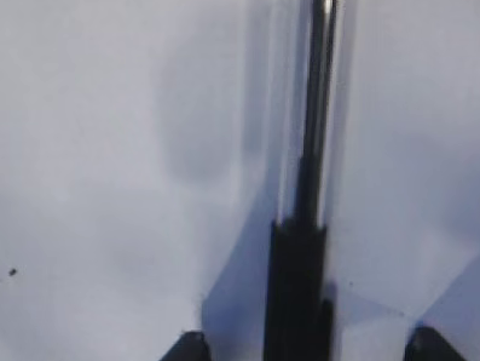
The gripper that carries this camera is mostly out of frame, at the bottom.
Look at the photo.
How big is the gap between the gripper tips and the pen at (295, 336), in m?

0.011

